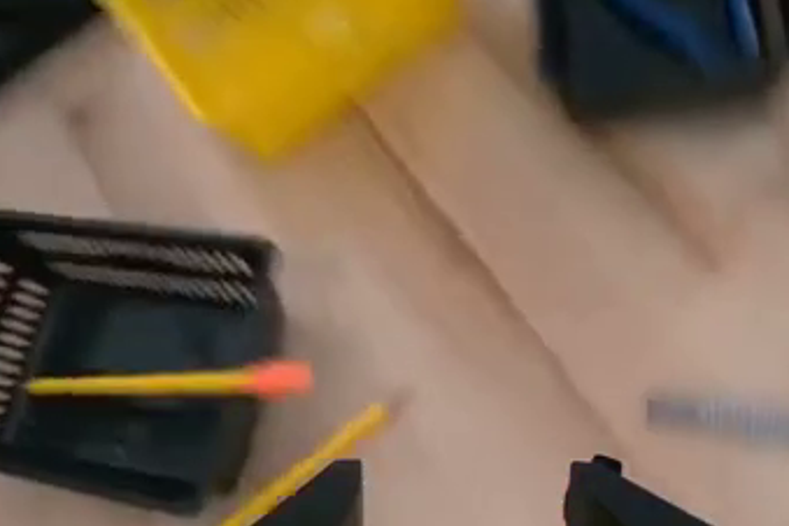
The left-right offset of the yellow bin @ (275, 19) with respect to the end effector is 7.8 cm left.
The distance from the camera to the yellow bin @ (275, 19) is 40.6 cm.
As shown by the wrist cam, the gripper reaches the yellow bin @ (275, 19) in aim by moving up.
